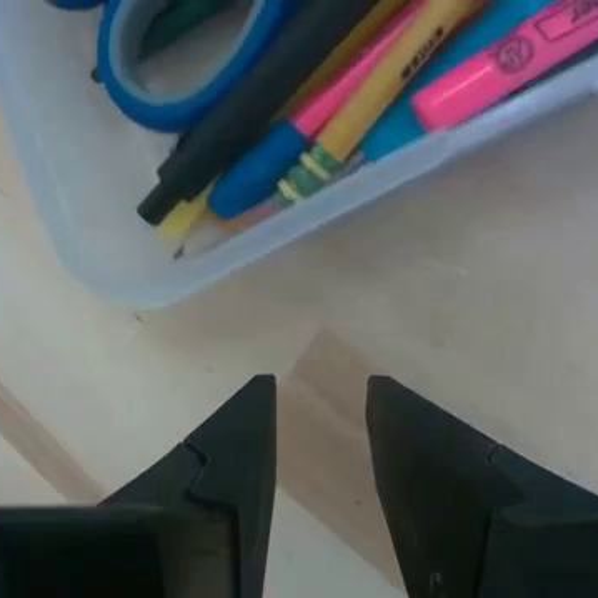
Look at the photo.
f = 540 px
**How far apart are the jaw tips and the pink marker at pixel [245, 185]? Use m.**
0.046 metres

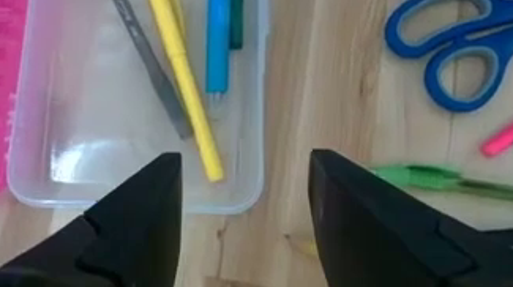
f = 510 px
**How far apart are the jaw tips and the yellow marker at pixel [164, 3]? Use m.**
0.212 metres

